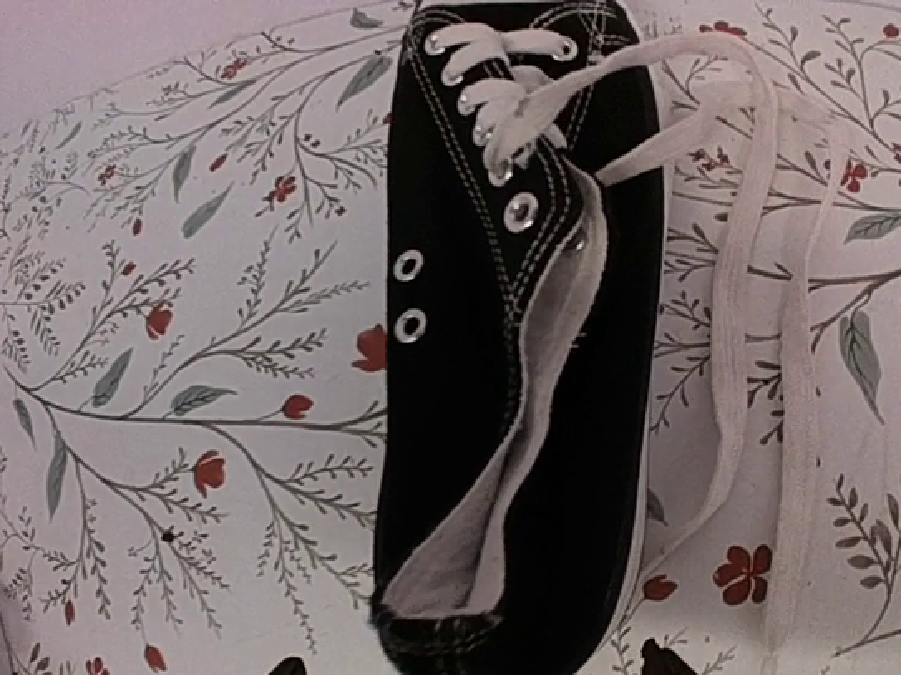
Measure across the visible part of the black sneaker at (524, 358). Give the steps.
Actual size ~ 6.1 cm
Edge pixels: (388, 353), (648, 363)
Size in the image = sqrt((648 - 388)**2 + (363 - 353)**2) = 260 px
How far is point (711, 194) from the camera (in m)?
0.161
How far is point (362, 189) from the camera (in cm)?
19.7
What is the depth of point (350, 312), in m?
0.183
